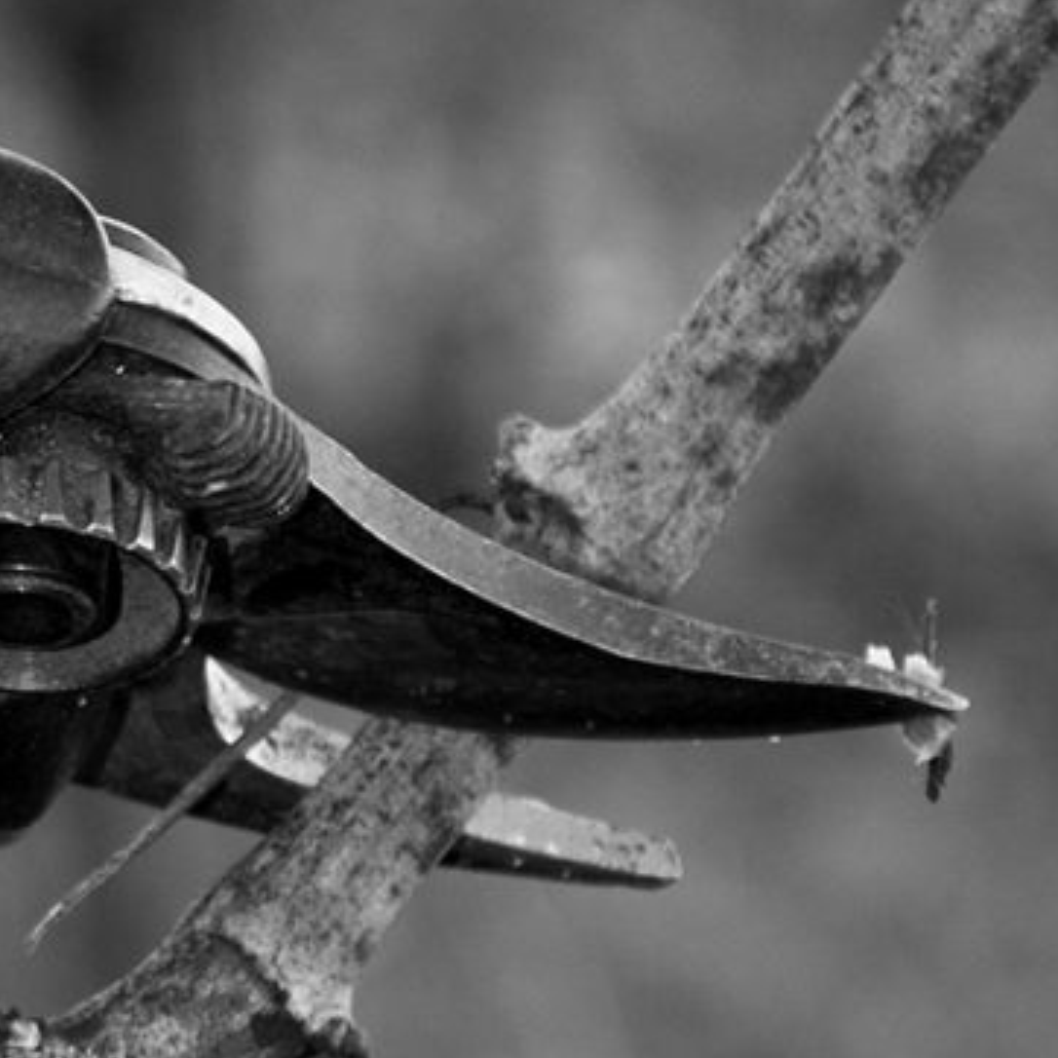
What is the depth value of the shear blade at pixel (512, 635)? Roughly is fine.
approx. 0.42 meters

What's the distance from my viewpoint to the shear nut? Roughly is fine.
approx. 0.40 meters

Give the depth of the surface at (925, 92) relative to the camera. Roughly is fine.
approx. 0.43 meters

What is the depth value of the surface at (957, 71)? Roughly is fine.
approx. 0.43 meters

